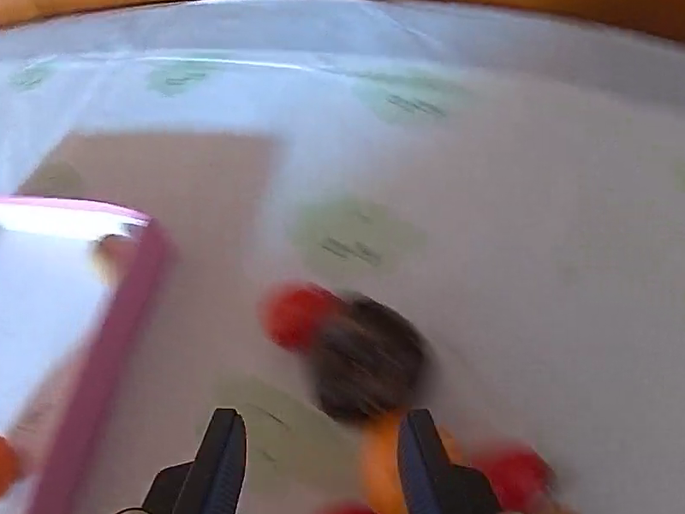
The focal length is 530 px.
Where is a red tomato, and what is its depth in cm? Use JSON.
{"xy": [295, 313], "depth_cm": 20.4}
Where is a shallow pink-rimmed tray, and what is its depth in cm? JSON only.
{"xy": [10, 336], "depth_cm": 25.9}
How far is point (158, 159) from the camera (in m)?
0.297
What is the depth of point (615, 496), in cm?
15.8
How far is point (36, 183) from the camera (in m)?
0.324
